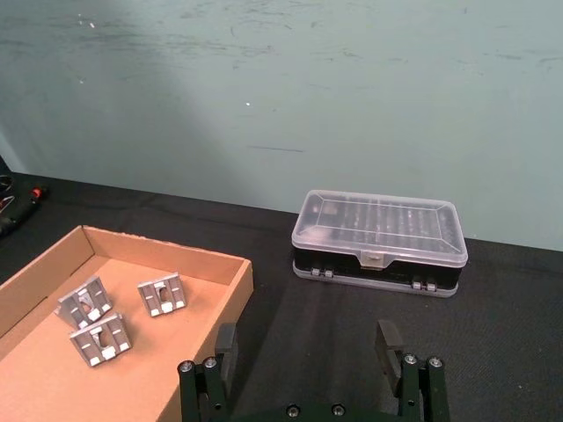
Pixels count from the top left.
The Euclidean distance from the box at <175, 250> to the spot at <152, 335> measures 83 mm.
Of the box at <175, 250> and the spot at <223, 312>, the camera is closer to the spot at <223, 312>.
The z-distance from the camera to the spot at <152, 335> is 303 mm.
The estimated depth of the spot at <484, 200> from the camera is 622 mm.
